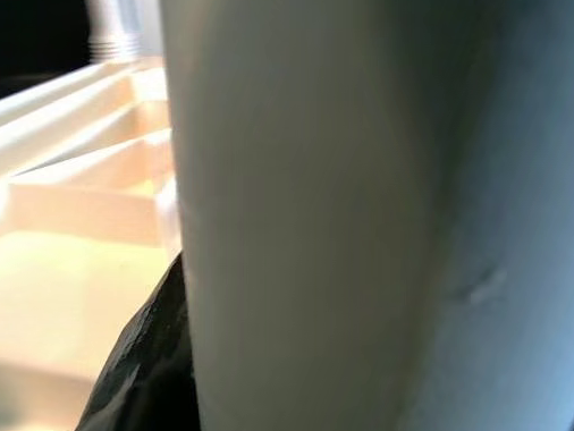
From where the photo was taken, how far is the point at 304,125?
0.181 feet

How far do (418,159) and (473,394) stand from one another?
0.034 metres

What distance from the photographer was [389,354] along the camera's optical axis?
0.062 metres

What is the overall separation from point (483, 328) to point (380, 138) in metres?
0.028

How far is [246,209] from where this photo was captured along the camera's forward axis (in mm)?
61

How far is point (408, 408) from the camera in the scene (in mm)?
65

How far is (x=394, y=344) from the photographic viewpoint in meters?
0.061

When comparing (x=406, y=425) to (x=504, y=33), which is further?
(x=406, y=425)

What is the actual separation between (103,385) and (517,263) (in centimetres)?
5.7

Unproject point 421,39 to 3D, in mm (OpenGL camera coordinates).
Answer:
(14, 19, -47)

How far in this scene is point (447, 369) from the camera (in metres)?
0.061

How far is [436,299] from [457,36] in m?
0.031

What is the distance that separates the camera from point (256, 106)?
0.056 m

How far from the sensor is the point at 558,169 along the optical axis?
0.051 meters

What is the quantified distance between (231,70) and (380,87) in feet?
0.060

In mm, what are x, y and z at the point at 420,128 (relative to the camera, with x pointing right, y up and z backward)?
(15, 10, -50)

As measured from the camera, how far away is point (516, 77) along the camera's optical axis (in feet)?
0.154

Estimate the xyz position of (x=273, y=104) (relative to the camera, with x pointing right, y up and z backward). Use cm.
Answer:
(-0.2, 1.4, -5.6)

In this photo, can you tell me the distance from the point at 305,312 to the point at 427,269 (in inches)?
0.69
